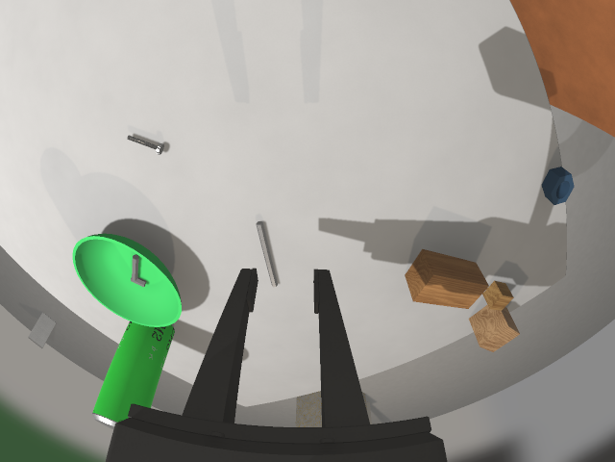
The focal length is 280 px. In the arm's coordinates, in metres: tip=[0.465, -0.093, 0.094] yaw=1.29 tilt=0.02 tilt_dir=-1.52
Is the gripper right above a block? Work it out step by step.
Block: at (445, 280)
Where the gripper would land: (291, 214)
Gap right in the picture ≈ 0.112 m
Gap up in the picture ≈ -0.035 m
Picture right, in the arm's axes = (cos(yaw), sin(yaw)) = (cos(1.29), sin(1.29)) = (0.277, 0.961)
Picture up, in the arm's axes = (-sin(yaw), cos(yaw)) = (-0.961, 0.277)
Move = gap right × picture right + gap up × picture up = 0.112 × (0.277, 0.961) + (-0.035) × (-0.961, 0.277) = (0.065, 0.098) m
New position = tip + move = (0.465, -0.093) + (0.065, 0.098) = (0.530, 0.005) m
Distance to move = √(0.065² + 0.098²) = 0.118 m
Lined up (within 0.02 m)? 0.118 ≥ 0.02, so no
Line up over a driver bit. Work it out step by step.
Driver bit: at (266, 253)
Where the gripper would land: (291, 214)
Gap right in the picture ≈ -0.019 m
Gap up in the picture ≈ -0.032 m
Picture right, in the arm's axes = (cos(yaw), sin(yaw)) = (cos(1.29), sin(1.29)) = (0.277, 0.961)
Picture up, in the arm's axes = (-sin(yaw), cos(yaw)) = (-0.961, 0.277)
Move = gap right × picture right + gap up × picture up = -0.019 × (0.277, 0.961) + (-0.032) × (-0.961, 0.277) = (0.025, -0.027) m
New position = tip + move = (0.465, -0.093) + (0.025, -0.027) = (0.490, -0.120) m
Distance to move = √(0.025² + (-0.027)²) = 0.037 m
Lined up already (within 0.02 m)? 0.037 ≥ 0.02, so no
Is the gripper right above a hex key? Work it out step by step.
Hex key: at (135, 272)
Where the gripper would land: (291, 214)
Gap right in the picture ≈ -0.142 m
Gap up in the picture ≈ -0.057 m
Picture right, in the arm's axes = (cos(yaw), sin(yaw)) = (cos(1.29), sin(1.29)) = (0.277, 0.961)
Picture up, in the arm's axes = (-sin(yaw), cos(yaw)) = (-0.961, 0.277)
Move = gap right × picture right + gap up × picture up = -0.142 × (0.277, 0.961) + (-0.057) × (-0.961, 0.277) = (0.015, -0.152) m
New position = tip + move = (0.465, -0.093) + (0.015, -0.152) = (0.480, -0.245) m
Distance to move = √(0.015² + (-0.152)²) = 0.153 m
Lined up (within 0.02 m)? 0.153 ≥ 0.02, so no
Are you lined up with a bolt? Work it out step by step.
Bolt: at (148, 144)
Where the gripper would land: (291, 214)
Gap right in the picture ≈ -0.091 m
Gap up in the picture ≈ 0.055 m
Picture right, in the arm's axes = (cos(yaw), sin(yaw)) = (cos(1.29), sin(1.29)) = (0.277, 0.961)
Picture up, in the arm's axes = (-sin(yaw), cos(yaw)) = (-0.961, 0.277)
Move = gap right × picture right + gap up × picture up = -0.091 × (0.277, 0.961) + 0.055 × (-0.961, 0.277) = (-0.078, -0.072) m
New position = tip + move = (0.465, -0.093) + (-0.078, -0.072) = (0.387, -0.165) m
Distance to move = √((-0.078)² + (-0.072)²) = 0.106 m
Lined up (within 0.02 m)? 0.106 ≥ 0.02, so no
